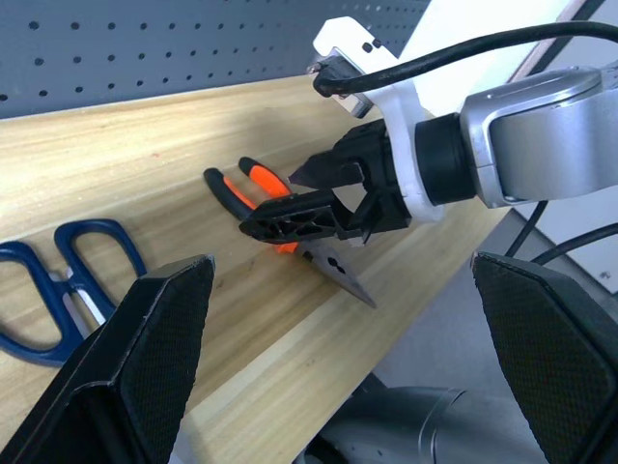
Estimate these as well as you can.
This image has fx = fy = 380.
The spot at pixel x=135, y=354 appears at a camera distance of six centimetres.
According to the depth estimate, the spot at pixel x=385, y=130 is twenty-one centimetres from the camera.
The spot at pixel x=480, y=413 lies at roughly thirty-three centimetres from the camera.
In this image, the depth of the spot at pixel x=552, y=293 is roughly seven centimetres.
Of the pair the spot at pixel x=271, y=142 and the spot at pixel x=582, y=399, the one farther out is the spot at pixel x=271, y=142.
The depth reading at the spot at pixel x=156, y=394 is seven centimetres.
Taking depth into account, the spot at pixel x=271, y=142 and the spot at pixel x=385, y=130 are eighteen centimetres apart.
